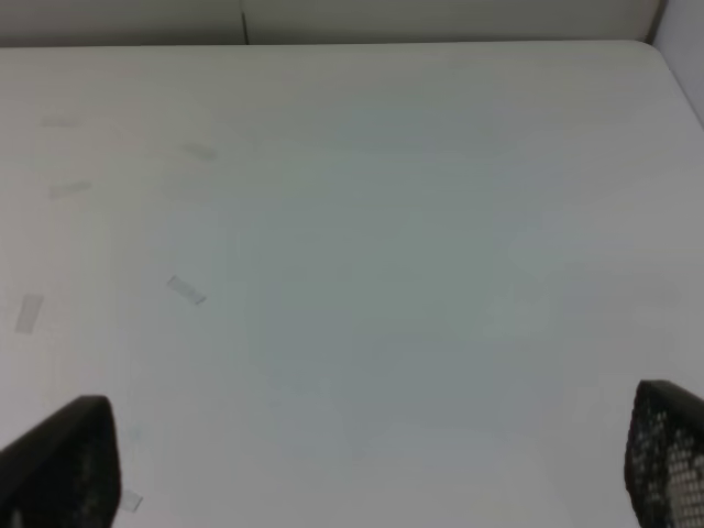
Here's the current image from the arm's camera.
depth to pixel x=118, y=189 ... 53.1 cm.
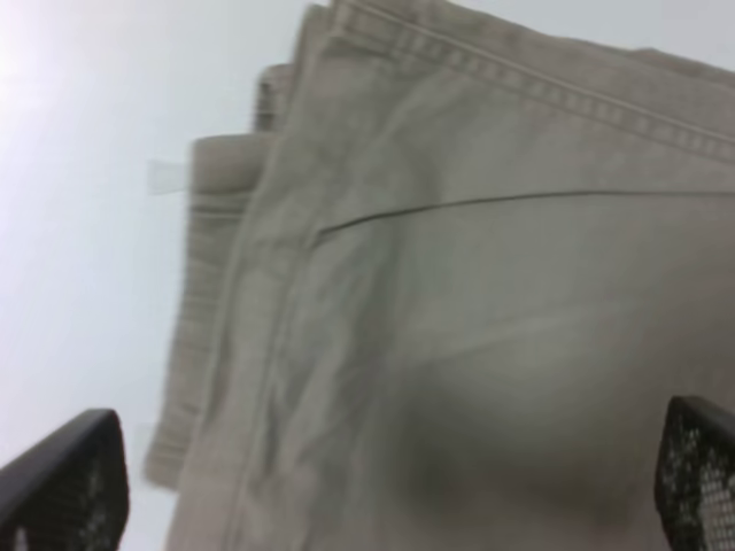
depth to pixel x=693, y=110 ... 24.3 cm.
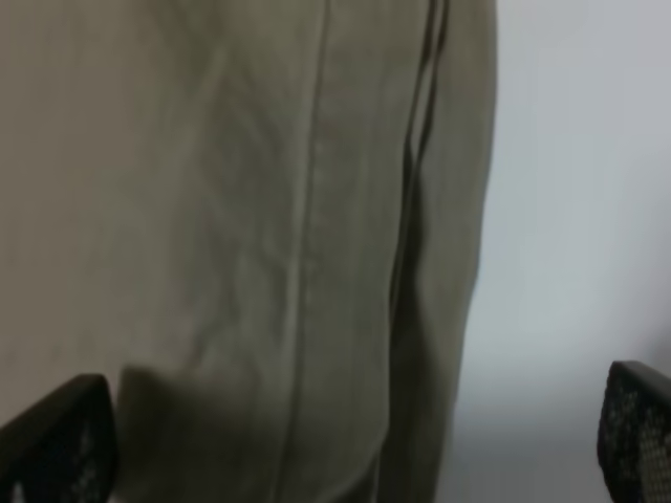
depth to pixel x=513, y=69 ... 15.3 cm.
